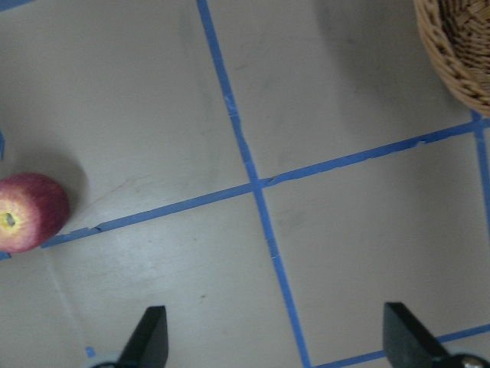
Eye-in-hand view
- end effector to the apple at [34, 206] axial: 174 mm.
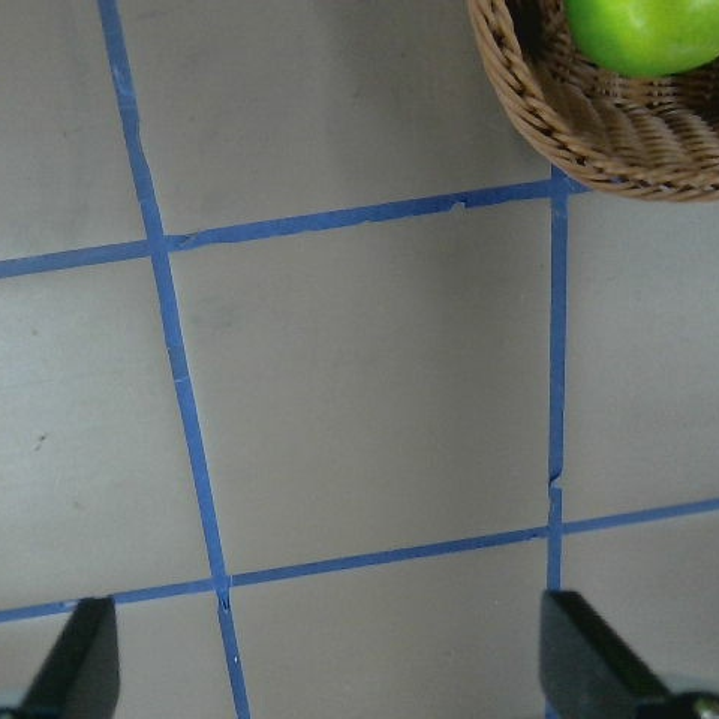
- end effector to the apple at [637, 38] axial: 184 mm.
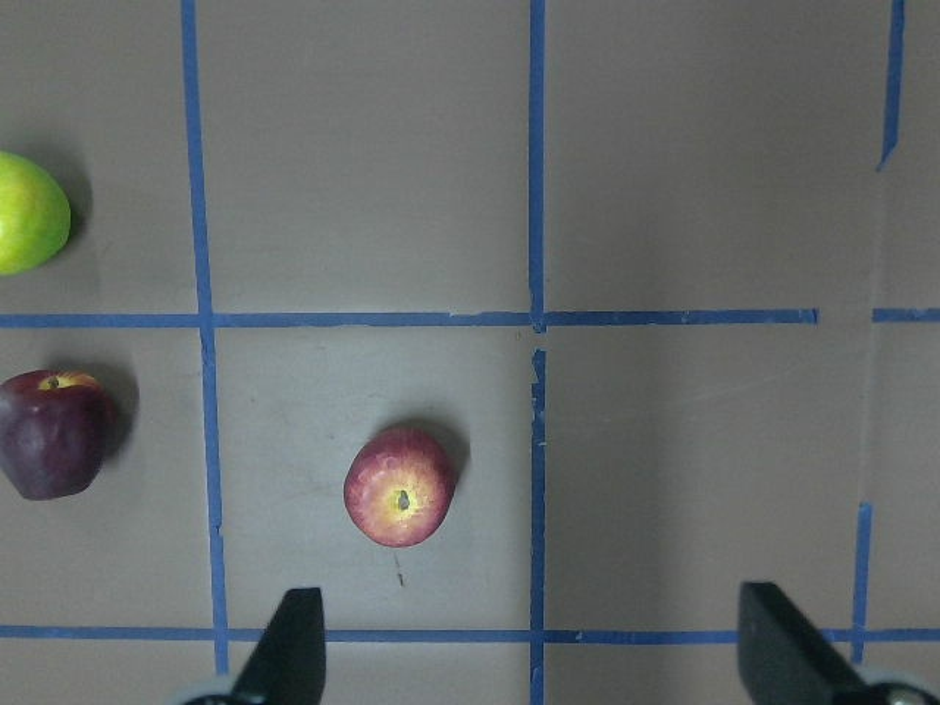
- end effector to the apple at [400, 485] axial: 272 mm.
